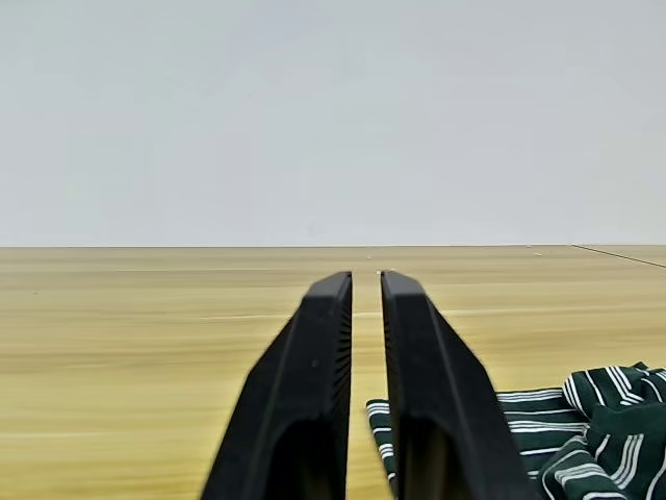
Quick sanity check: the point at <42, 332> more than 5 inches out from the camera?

yes

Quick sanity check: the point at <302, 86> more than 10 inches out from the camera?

yes

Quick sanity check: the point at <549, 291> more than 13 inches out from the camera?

yes

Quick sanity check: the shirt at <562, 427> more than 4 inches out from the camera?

yes

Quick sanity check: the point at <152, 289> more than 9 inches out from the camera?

yes

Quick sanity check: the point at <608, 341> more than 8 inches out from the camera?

yes

